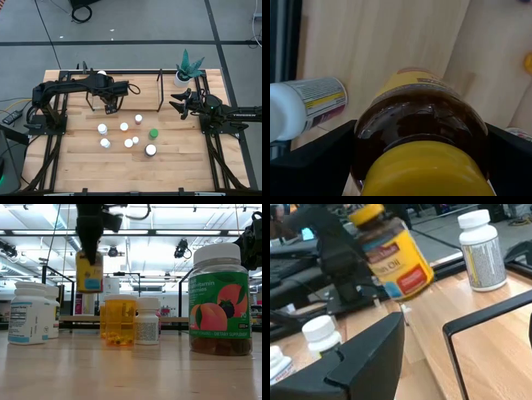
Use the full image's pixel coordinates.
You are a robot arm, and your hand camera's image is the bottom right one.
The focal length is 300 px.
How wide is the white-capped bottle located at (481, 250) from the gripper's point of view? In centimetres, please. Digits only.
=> 6.2
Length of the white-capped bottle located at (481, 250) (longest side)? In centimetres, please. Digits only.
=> 13.6
